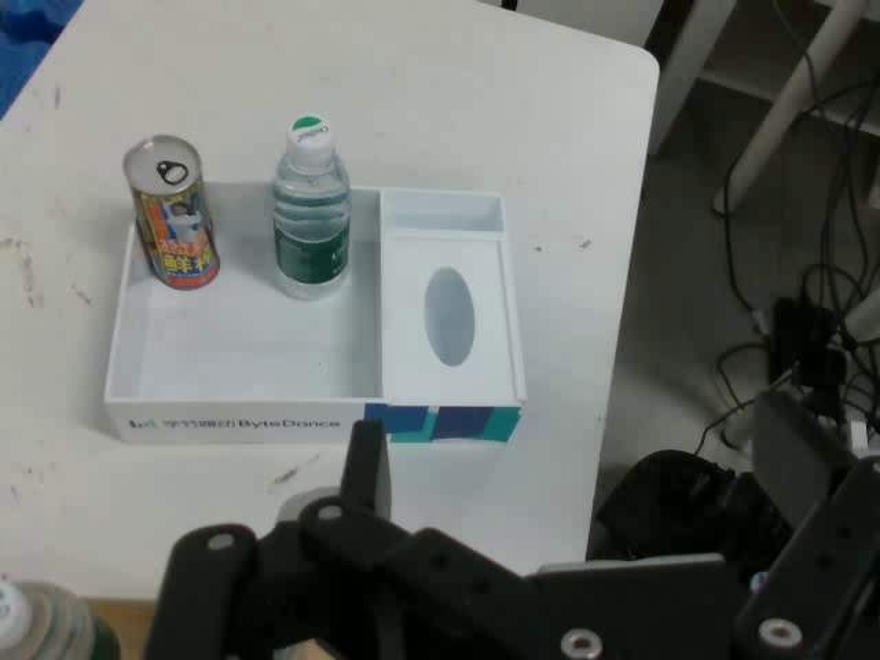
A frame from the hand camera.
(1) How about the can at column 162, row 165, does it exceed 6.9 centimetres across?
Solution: No
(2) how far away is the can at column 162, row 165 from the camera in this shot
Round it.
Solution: 58 centimetres
